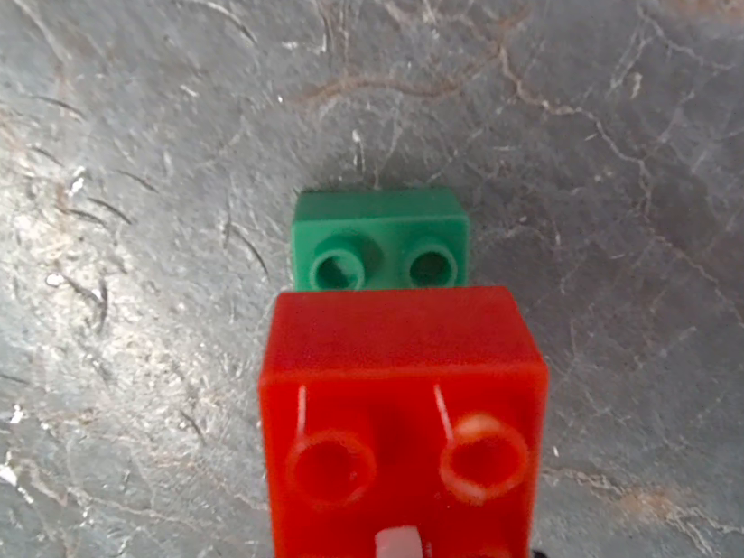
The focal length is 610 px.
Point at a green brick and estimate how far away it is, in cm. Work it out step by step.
Pixel: (369, 238)
Edges: (292, 241), (468, 237)
Span in the image = sqrt((468 - 292)^2 + (241 - 237)^2) = 176 px
Physical span ≈ 3.1 cm
Distance from the camera = focal length * physical span / span in the image = 610 * 3.1 / 176 = 10.7 cm
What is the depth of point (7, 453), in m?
0.138
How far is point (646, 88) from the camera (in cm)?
12.2
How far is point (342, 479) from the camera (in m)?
0.071
